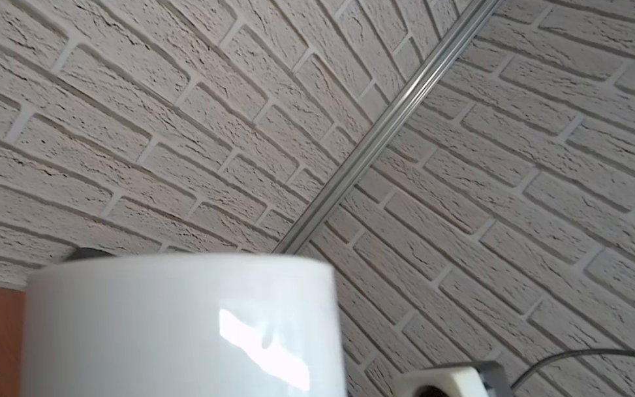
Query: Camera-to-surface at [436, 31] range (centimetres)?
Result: 91.0cm
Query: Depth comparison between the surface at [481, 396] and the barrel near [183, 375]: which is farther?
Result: the surface at [481, 396]
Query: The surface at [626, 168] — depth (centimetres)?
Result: 78.6cm
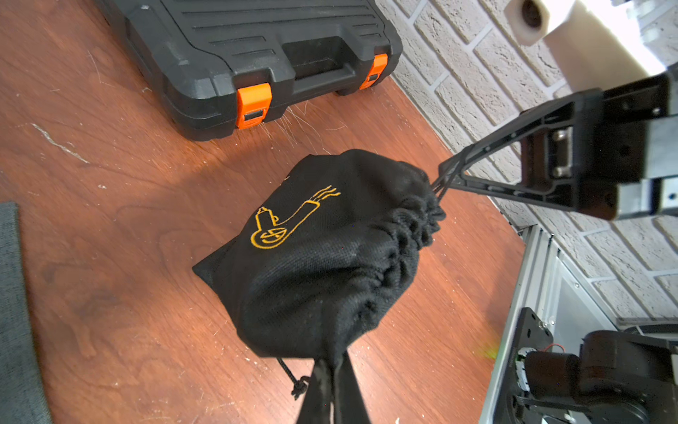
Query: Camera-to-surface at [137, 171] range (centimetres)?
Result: 23.7cm
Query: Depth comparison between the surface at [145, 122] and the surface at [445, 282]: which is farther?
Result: the surface at [445, 282]
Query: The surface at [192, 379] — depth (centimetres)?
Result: 20.3cm
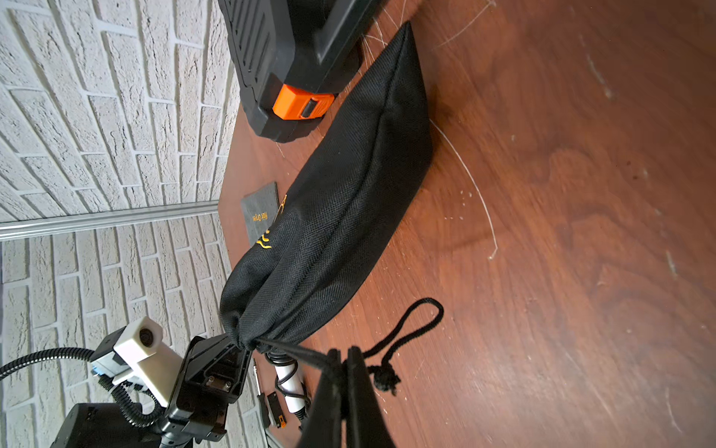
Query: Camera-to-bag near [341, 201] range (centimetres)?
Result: 14.8cm
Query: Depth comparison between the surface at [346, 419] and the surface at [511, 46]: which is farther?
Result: the surface at [511, 46]
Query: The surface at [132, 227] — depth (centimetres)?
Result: 81.7cm
